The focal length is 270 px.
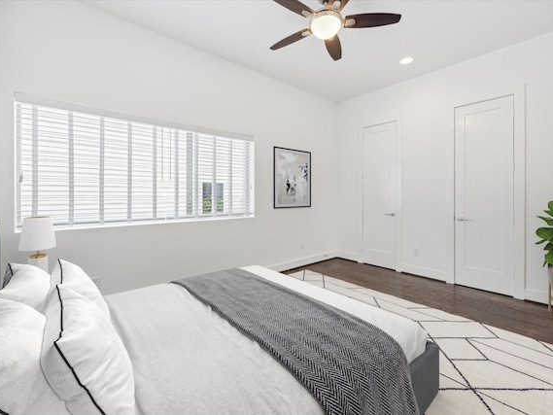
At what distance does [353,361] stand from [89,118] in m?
2.98

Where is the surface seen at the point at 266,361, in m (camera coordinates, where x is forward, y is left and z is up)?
(1.10, 0.04, -0.62)

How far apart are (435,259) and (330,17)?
3406mm

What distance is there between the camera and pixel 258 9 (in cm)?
254

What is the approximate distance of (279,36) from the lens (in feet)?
9.81

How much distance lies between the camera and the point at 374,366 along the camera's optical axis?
115cm

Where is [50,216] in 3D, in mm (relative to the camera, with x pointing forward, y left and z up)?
(2299, 1926, -73)

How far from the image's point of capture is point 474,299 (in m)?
3.17

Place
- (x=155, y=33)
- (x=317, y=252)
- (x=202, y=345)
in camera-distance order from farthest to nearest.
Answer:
(x=317, y=252), (x=155, y=33), (x=202, y=345)

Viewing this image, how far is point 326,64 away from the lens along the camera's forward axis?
11.9 feet

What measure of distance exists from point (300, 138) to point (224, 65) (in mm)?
1616

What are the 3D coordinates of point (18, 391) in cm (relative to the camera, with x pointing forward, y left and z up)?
(66, 63, -45)

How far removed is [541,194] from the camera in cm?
304

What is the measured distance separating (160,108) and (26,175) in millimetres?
1363

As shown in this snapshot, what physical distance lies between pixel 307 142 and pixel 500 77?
8.48ft

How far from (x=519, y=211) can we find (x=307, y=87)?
10.8 feet

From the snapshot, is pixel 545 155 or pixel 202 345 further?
pixel 545 155

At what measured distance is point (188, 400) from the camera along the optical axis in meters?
0.89

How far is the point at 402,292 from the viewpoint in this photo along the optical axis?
3.40 m

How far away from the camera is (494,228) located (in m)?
3.39

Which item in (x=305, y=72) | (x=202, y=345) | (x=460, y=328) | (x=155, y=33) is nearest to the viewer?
(x=202, y=345)

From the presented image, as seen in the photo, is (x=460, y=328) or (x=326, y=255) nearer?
(x=460, y=328)

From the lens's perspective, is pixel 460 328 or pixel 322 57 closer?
pixel 460 328
